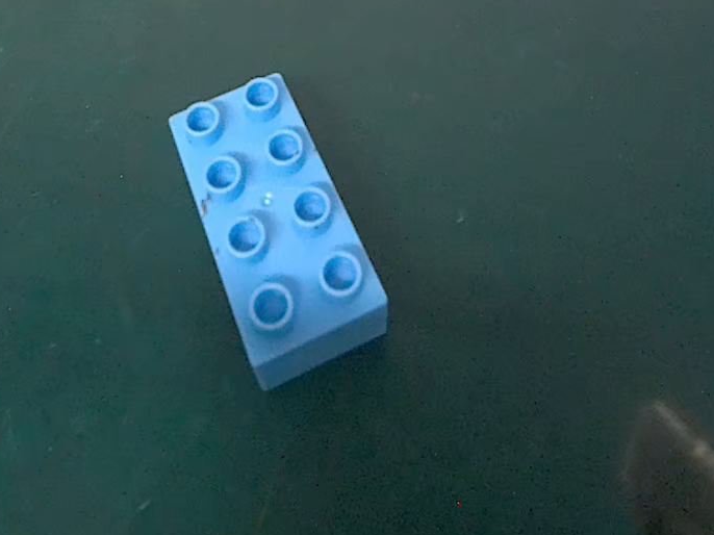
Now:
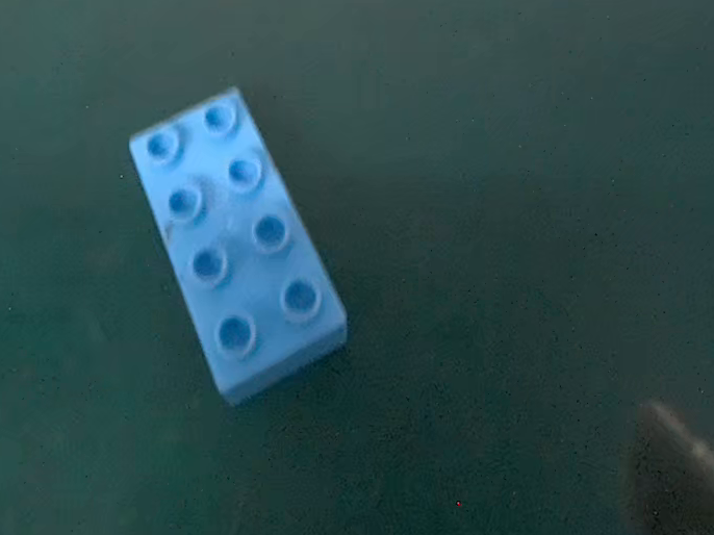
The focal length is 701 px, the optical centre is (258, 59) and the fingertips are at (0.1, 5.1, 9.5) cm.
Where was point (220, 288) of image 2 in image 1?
[257, 260]
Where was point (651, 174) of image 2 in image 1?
[702, 174]
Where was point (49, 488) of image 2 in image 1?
[70, 467]
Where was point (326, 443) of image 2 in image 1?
[362, 434]
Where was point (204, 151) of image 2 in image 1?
[244, 127]
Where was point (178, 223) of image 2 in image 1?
[216, 194]
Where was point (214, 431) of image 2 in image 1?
[245, 415]
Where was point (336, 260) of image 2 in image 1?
[377, 246]
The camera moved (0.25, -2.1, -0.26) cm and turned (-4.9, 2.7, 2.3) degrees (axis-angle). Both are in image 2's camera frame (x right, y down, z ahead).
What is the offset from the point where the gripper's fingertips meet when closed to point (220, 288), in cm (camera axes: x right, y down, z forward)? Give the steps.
In image 1: (257, 260)
Lens distortion: small
With the camera's turn undone = (257, 260) rotated by (4.9, -2.7, -2.3) degrees = (231, 197)
Parallax in y = 197 - 288 = -91 px
Pixels from centre = 197 - 59 = 138 px
Depth = (focal length * move down - pixels from centre * move ahead) / parallax = (701 * (-2.1) - 138 * (-0.26)) / (-91) = (-1472.1 - (-35.88)) / (-91) = -1436.22 / (-91) = 15.8 cm
Right of the camera ~ -0.9 cm
Down from the camera ~ 4.8 cm
From the fingertips = (right, down, depth) - fingertips = (-0.9, 4.8, 15.8) - (0.1, 5.1, 9.5) = (-1.0, -0.3, 6.3) cm
If I closed now, would that point be between the fingertips? no
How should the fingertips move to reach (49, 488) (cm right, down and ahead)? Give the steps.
In image 1: (70, 467)
Lens distortion: small
With the camera's turn undone = (70, 467) rotated by (4.9, -2.7, -2.3) degrees = (58, 402)
Parallax in y = 402 - 488 = -86 px
Pixels from centre = 402 - 59 = 343 px
Depth = (focal length * move down - pixels from centre * move ahead) / parallax = (701 * (-2.1) - 343 * (-0.26)) / (-86) = (-1472.1 - (-89.18)) / (-86) = -1382.92 / (-86) = 16.1 cm
Right of the camera ~ -4.8 cm
Down from the camera ~ 9.3 cm
From the fingertips = (right, down, depth) - fingertips = (-4.8, 9.3, 16.1) - (0.1, 5.1, 9.5) = (-4.9, 4.2, 6.6) cm
If I closed now, would that point be between the fingertips? no
